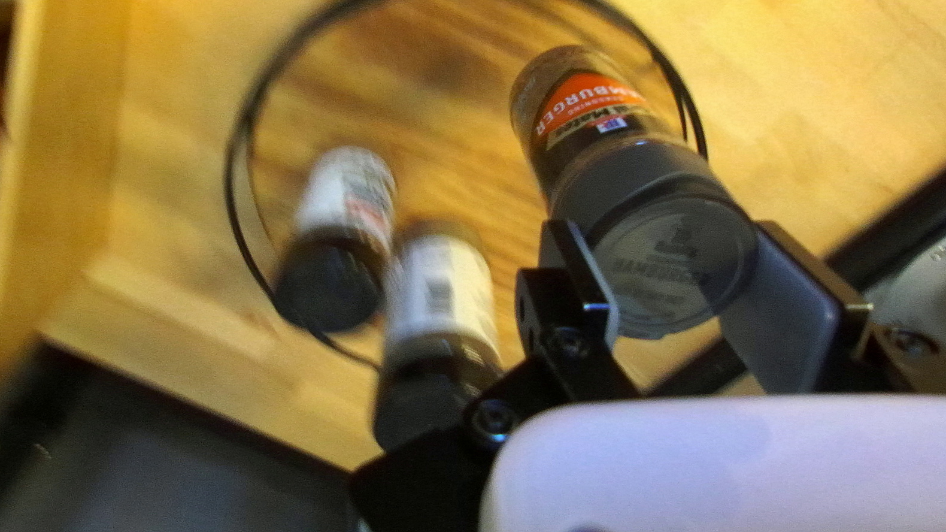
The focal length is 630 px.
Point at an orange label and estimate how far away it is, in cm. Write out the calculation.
Location: (592, 99)
Edges: (539, 118), (628, 87)
Apparent size = √((628 - 539)² + (118 - 87)²) = 94 px
Actual size ≈ 2.9 cm
Depth = focal length × actual size / apparent size = 630 × 2.9 / 94 = 19.4 cm
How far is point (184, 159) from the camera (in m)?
0.362
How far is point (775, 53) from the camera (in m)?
0.314
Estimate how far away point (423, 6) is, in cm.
28.4
